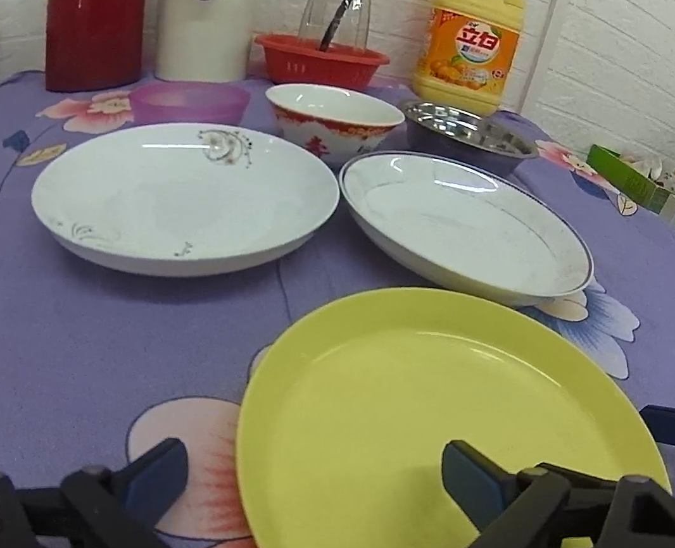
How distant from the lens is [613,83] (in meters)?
0.84

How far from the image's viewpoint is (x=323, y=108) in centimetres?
41.3

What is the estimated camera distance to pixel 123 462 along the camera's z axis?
0.14 m

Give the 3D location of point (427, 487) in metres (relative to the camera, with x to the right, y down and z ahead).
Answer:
(0.034, 0.078, 0.159)

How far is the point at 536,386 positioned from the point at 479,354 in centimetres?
3.3

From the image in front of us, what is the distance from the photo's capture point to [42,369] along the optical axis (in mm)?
166

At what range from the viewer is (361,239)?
295 mm

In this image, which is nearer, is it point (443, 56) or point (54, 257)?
point (54, 257)

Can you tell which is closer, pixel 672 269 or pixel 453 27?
pixel 672 269

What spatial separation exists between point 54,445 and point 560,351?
230mm

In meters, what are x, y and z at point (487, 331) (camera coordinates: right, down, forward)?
(0.076, 0.028, 0.228)

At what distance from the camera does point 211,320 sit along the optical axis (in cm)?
21.0

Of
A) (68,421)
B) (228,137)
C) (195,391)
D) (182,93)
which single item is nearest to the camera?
(68,421)

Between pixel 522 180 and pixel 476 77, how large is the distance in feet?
0.95

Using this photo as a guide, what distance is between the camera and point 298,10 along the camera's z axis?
670 millimetres

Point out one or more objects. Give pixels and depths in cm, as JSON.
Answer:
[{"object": "red flask", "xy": [95, 0], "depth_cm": 45.5}]

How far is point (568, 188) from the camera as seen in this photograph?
49.7 cm

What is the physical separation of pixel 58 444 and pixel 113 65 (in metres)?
0.53
